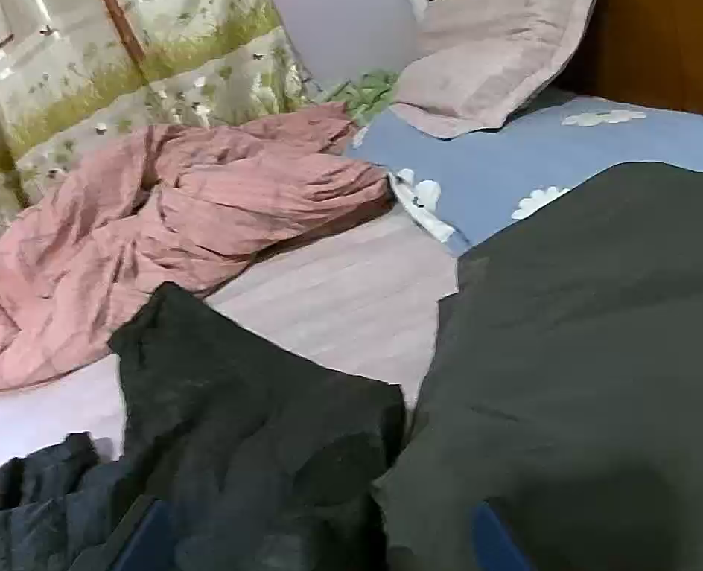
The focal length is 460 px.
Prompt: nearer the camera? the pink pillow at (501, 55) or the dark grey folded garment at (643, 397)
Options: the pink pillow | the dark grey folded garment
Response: the dark grey folded garment

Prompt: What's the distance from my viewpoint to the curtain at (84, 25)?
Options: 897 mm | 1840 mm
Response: 897 mm

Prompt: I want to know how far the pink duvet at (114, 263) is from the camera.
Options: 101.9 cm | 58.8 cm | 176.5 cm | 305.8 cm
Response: 58.8 cm

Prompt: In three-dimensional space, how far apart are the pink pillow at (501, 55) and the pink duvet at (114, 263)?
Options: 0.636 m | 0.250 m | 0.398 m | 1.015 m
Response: 0.636 m

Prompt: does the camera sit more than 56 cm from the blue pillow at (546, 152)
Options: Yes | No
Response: No

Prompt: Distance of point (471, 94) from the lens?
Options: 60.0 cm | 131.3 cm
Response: 60.0 cm

